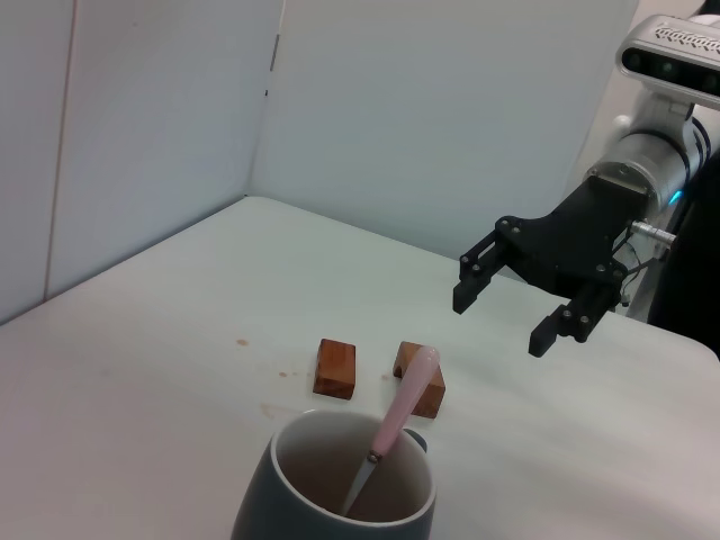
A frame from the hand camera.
is the spot at (399, 417) behind the spot at (601, 264) depth-wise
(Y/N)

N.

Along the viewing direction, how far away is the cup at (339, 491)?

Around 35.4 cm.

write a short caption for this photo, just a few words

robot gripper above a white tabletop

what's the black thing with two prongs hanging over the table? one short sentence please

it's a robot arm's gripper.

Give me the range from the camera to the spot at (279, 376).

Around 52.7 cm.

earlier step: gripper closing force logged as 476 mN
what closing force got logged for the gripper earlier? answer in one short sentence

the logged closing force was 476 mN.

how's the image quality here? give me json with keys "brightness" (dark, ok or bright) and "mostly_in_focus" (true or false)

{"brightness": "bright", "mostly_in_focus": true}

how far between the cup at (339, 491) and the spot at (399, 417)

Around 5.3 cm.

